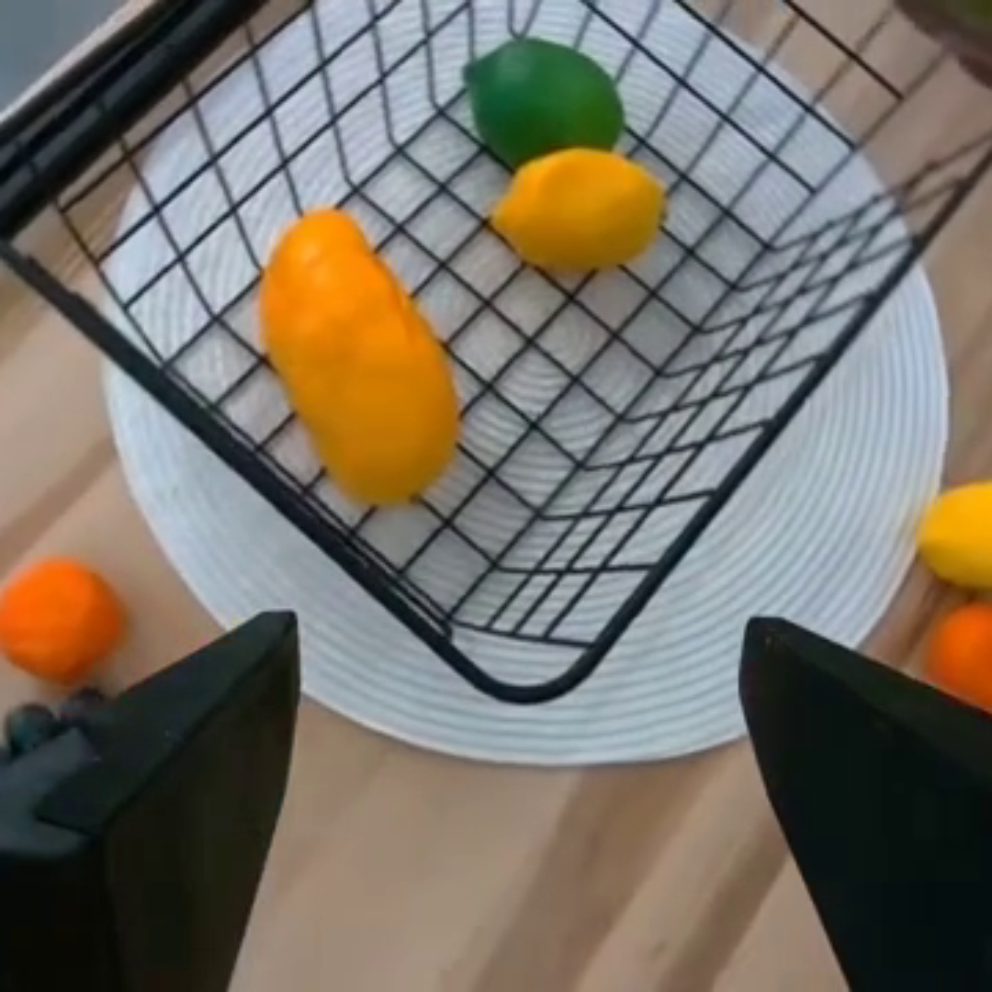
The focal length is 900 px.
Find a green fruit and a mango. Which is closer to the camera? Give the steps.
Green fruit: at (541, 100), depth ≈ 36.8 cm
Mango: at (362, 351), depth ≈ 31.8 cm
Compare the depths: 31.8 < 36.8
Closer: mango
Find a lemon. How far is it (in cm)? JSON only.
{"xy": [577, 205], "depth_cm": 35.0}
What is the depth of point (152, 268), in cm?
37.2
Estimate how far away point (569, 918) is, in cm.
33.6
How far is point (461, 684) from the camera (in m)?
0.349
